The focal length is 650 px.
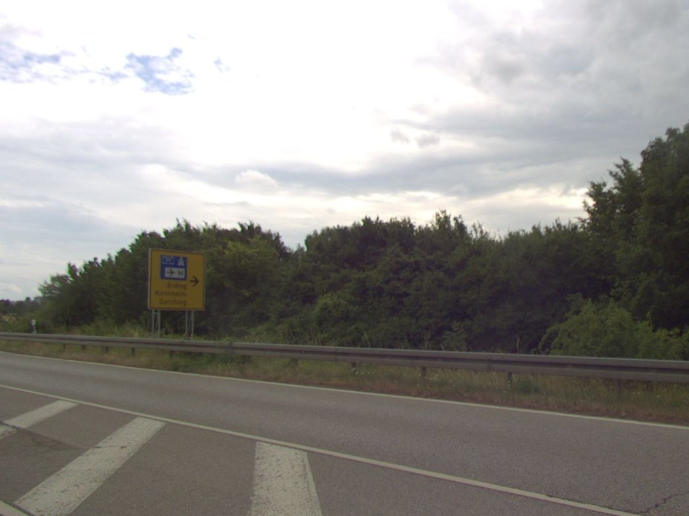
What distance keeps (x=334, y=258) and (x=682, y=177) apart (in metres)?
17.8

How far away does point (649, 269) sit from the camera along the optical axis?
19.9m

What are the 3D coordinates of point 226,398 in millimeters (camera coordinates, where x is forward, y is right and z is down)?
(11853, -2090, 2453)

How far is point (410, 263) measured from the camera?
27.8 meters

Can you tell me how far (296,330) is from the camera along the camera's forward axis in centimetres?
2862

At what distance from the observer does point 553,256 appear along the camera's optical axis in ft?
74.5

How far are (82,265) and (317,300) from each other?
75.8ft

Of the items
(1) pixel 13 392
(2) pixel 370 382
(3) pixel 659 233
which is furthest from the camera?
(3) pixel 659 233

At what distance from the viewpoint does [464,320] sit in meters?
24.0

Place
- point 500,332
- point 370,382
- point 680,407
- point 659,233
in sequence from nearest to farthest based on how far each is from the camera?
1. point 680,407
2. point 370,382
3. point 659,233
4. point 500,332

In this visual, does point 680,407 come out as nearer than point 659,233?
Yes

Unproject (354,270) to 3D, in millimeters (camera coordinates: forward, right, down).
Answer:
(32177, 560, 612)

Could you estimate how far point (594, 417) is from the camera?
846cm

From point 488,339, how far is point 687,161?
346 inches

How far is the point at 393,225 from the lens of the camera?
1290 inches

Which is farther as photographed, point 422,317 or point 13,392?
point 422,317

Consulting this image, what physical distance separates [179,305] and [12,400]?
36.4 feet

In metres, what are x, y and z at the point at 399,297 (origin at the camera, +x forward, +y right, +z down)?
(27.45, 2.36, 1.64)

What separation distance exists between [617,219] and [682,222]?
139 inches

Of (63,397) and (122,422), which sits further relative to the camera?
(63,397)

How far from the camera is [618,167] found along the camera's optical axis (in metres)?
25.2

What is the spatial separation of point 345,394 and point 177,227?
102ft

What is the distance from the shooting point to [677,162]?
1783 centimetres
